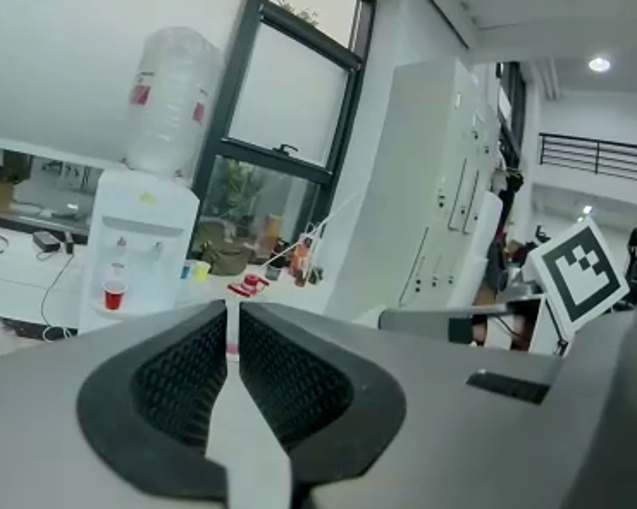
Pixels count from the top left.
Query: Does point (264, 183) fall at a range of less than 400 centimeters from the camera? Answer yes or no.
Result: yes
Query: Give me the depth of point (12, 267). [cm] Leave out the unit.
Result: 57.4
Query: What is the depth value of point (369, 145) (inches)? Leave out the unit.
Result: 64.6
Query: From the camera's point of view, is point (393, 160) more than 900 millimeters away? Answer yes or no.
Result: yes
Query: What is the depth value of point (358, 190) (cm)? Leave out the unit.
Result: 169.1
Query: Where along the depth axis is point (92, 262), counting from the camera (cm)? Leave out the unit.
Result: 56.4
